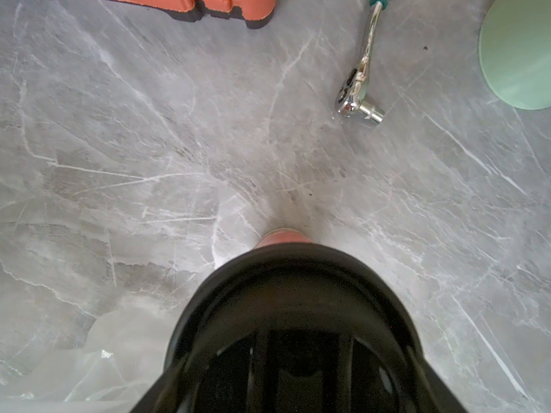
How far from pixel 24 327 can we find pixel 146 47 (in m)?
0.266

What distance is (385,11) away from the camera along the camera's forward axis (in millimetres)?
253

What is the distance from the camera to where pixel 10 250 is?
0.888 feet

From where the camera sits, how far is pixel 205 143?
263mm

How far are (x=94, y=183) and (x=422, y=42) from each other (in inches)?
12.53

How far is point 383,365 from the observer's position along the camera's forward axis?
3.16 inches

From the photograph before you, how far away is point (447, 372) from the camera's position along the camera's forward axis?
0.280 m

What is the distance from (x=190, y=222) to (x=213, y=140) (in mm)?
73

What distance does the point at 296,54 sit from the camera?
256 millimetres

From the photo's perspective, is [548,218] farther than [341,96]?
Yes

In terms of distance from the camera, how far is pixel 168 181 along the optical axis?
26.5cm

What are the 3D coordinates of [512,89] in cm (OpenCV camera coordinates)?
(20.5, -9.4, 24.2)

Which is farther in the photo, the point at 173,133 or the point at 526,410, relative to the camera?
the point at 526,410

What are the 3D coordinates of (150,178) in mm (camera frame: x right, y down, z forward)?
(-113, -23, 265)

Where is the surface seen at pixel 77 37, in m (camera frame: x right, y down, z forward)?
(-0.170, -0.135, 0.256)

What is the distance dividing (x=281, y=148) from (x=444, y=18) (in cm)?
18.1

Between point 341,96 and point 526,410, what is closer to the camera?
point 341,96

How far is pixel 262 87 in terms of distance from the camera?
0.259 meters

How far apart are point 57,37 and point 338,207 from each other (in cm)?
28.2

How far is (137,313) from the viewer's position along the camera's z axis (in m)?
0.276

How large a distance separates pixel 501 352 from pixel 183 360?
0.331 meters
